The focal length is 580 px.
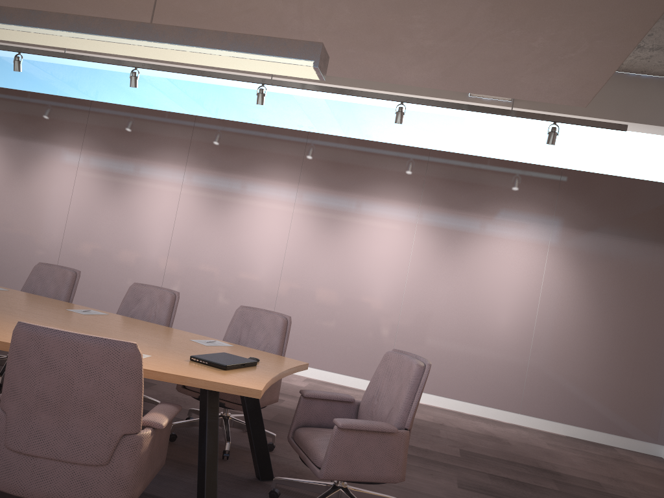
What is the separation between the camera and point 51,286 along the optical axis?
485cm

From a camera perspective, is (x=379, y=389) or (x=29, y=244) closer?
(x=379, y=389)

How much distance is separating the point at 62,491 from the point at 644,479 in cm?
514

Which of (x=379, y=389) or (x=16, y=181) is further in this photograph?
(x=16, y=181)

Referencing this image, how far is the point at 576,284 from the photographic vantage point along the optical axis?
6.64 m

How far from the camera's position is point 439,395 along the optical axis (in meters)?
6.82

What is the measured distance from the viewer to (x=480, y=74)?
4560mm

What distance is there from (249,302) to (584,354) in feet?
13.3

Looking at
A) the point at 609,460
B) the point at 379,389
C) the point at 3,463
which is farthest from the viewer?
the point at 609,460

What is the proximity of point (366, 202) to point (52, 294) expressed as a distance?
12.3 feet

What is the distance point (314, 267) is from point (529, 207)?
2.68 metres

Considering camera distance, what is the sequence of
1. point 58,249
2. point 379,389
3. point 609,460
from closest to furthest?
point 379,389
point 609,460
point 58,249

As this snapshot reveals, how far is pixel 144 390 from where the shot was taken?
5.10 metres

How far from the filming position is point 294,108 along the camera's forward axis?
7.74 m

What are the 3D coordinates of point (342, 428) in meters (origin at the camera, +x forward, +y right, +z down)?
(2.85, 0.05, 0.89)

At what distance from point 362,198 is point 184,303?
268cm

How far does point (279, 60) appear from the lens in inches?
123

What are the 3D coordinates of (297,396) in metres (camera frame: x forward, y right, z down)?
(5.97, -0.35, 1.53)

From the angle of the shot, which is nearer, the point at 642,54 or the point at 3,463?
the point at 3,463

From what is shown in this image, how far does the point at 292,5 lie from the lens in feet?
13.0

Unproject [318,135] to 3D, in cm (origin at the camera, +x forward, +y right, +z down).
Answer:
(731, -18, -144)

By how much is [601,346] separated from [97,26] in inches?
235

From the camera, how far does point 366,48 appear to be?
14.7 ft
